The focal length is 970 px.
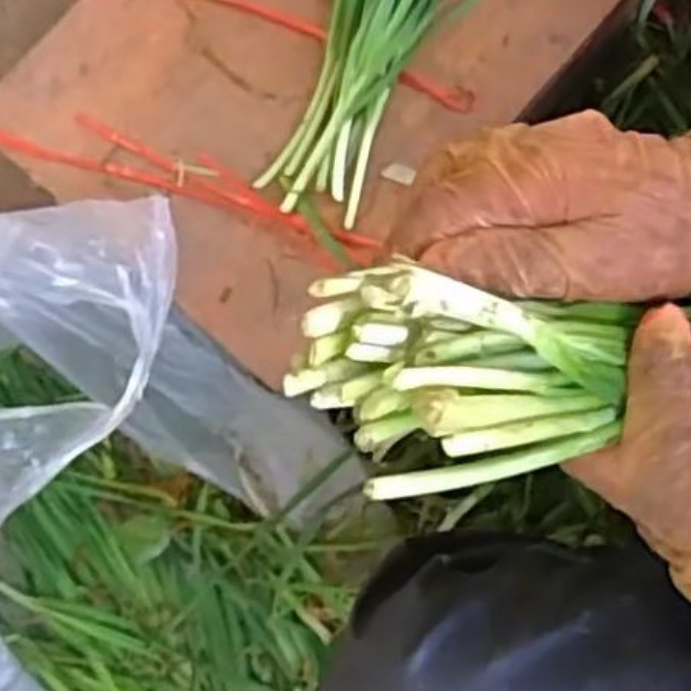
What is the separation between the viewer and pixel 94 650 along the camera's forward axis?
900 mm

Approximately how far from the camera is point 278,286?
69.8cm

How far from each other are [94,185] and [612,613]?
0.478 metres

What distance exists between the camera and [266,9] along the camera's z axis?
0.725m

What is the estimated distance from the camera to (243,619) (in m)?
0.884

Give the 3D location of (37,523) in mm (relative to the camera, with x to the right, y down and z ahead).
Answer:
(-273, 159, 945)

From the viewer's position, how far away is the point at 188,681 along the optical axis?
90.0cm

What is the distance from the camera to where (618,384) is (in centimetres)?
35.1

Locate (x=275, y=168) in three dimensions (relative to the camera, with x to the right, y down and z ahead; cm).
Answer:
(-4.7, -12.7, 70.2)

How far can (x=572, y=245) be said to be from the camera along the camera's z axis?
332 millimetres

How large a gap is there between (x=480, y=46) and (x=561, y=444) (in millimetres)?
423

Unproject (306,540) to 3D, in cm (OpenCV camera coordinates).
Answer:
(-2.7, 15.3, 79.3)

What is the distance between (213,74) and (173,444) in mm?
290

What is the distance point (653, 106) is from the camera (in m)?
0.762

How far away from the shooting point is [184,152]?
0.721 m

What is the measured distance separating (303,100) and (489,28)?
0.147m
